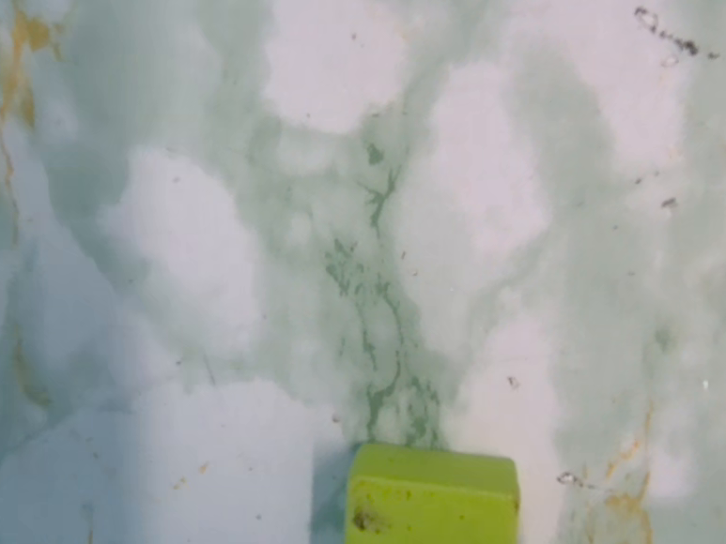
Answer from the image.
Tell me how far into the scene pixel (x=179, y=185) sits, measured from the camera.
That's 11.8 cm.

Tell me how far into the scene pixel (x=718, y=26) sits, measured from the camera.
That's 10.1 cm.

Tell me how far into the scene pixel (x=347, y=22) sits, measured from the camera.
That's 11.0 cm.

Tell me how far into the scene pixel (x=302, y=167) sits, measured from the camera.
That's 11.4 cm.

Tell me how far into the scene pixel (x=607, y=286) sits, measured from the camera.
That's 10.7 cm.

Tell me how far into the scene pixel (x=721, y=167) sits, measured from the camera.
That's 10.2 cm.

